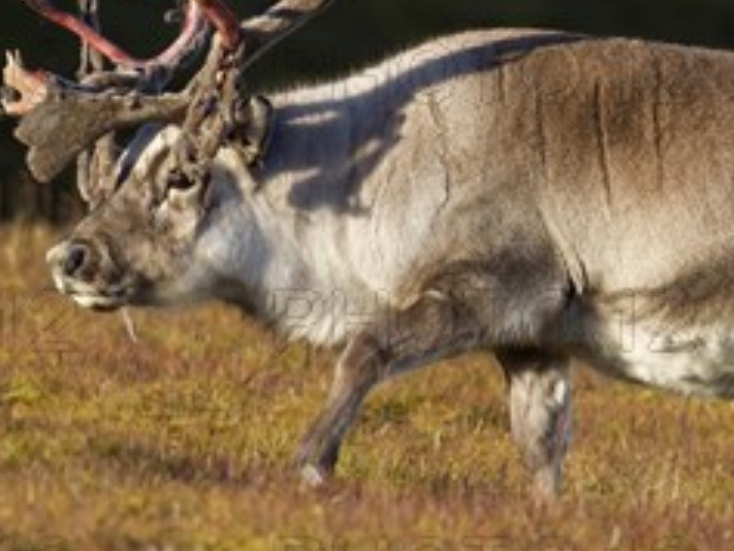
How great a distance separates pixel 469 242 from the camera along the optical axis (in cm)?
1340

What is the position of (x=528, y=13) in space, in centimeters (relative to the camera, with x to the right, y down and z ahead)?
(257, -418, 4900)

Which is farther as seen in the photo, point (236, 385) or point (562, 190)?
point (236, 385)

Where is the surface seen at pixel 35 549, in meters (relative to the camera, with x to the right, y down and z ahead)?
(-1.23, 1.02, 11.62)

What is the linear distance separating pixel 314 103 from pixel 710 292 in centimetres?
215

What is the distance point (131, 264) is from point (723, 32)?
118ft

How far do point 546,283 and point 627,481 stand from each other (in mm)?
1576

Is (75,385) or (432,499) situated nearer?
(432,499)

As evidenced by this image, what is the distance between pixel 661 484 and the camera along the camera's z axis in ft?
47.0

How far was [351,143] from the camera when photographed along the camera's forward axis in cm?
1391

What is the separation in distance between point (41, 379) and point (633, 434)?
123 inches

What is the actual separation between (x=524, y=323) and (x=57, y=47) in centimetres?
3430

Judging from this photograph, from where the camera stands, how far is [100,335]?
18.2 meters

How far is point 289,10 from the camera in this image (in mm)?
14130

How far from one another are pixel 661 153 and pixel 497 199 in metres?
0.75

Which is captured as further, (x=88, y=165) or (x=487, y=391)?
(x=487, y=391)

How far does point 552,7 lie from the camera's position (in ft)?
163

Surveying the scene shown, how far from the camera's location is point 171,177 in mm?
14133

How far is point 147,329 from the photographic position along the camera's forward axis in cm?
1863

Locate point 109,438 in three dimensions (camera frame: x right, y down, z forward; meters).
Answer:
(-1.22, 0.77, 14.74)

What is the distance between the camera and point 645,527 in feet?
40.8
